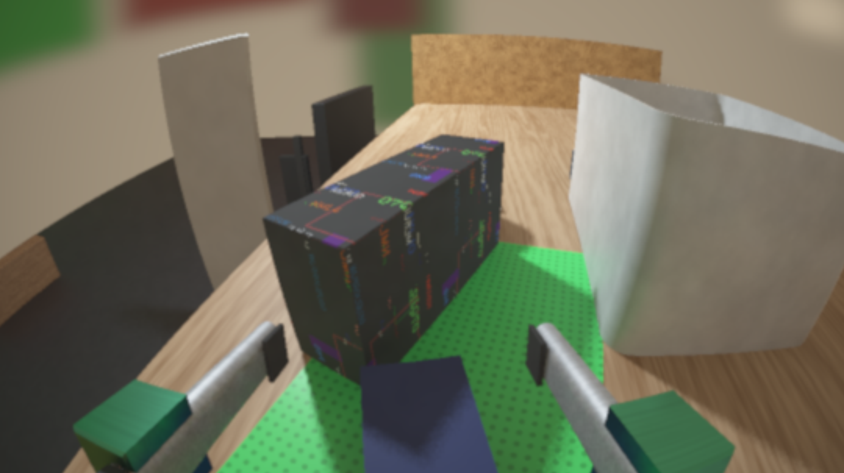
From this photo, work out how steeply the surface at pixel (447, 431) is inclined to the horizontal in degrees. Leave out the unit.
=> 0
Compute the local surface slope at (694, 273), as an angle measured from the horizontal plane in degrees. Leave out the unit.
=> 90
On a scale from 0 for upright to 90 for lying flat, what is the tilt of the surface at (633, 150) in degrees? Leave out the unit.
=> 0
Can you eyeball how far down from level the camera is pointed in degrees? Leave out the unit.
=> 30
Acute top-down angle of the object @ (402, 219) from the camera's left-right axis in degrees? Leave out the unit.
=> 58
